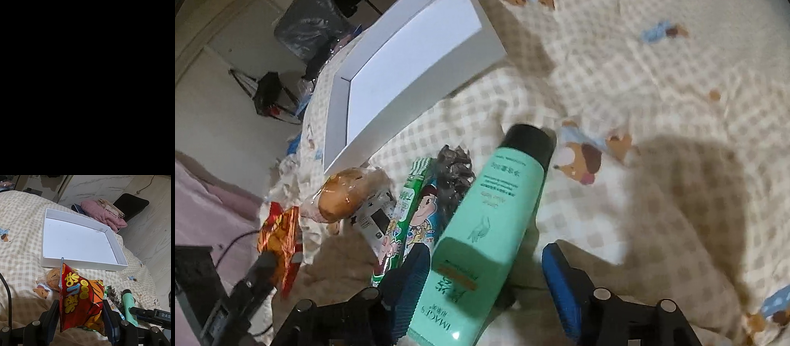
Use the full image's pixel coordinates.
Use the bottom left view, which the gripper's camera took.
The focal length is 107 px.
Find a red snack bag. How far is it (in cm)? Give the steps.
Position in the image: (81, 301)
Edges: (59, 296), (102, 297)
Apparent span = √((102 - 59)² + (297 - 296)²) = 43 px
True span ≈ 4.3 cm
Depth = focal length · true span / apparent span = 107 · 4.3 / 43 = 10.7 cm
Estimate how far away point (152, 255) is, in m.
0.72
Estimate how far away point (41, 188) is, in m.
1.16
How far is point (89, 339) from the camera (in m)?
0.15
